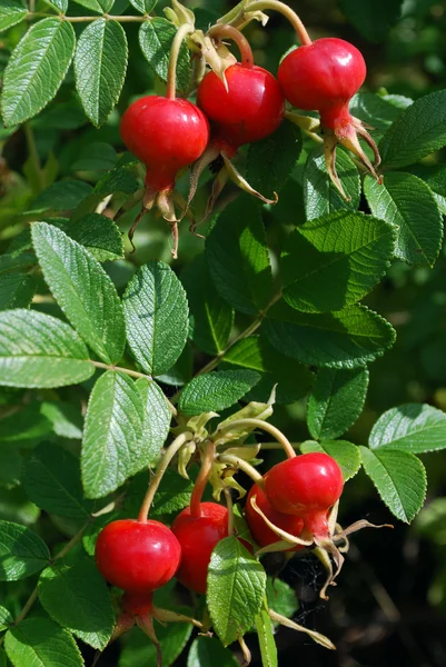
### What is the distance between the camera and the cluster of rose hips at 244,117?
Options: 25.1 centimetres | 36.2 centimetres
36.2 centimetres

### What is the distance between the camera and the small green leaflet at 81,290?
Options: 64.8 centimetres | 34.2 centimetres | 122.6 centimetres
34.2 centimetres

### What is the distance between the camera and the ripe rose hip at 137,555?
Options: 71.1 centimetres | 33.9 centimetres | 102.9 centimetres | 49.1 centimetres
33.9 centimetres

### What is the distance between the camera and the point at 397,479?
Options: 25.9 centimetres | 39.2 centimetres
39.2 centimetres

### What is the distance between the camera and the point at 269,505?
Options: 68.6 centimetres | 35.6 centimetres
35.6 centimetres

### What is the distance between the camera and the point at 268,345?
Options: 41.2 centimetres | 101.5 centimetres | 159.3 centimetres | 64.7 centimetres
41.2 centimetres

